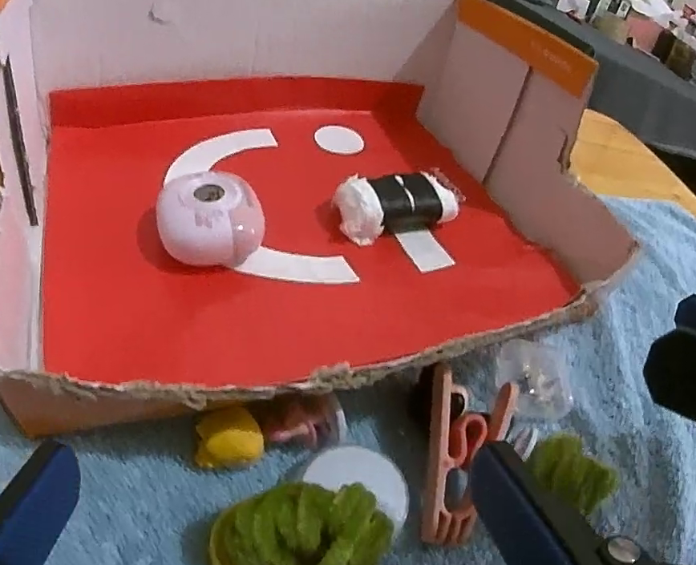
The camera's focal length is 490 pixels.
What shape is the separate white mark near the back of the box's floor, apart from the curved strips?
It is a rounded oval, like a circle seen at an angle.
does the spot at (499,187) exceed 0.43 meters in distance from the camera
No.
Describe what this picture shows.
An open cardboard box with a red floor and white markings holds a pale pink rounded gadget and a white bundle wrapped in black, while small items including fuzzy green pieces, a yellow object and pink tools lie on a blue cloth in front of it.
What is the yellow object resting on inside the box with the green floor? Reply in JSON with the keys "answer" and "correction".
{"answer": null, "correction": "The floor of the box is red, not green, and the yellow object is outside the box, on the blue cloth."}
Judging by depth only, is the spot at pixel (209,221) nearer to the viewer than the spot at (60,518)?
No.
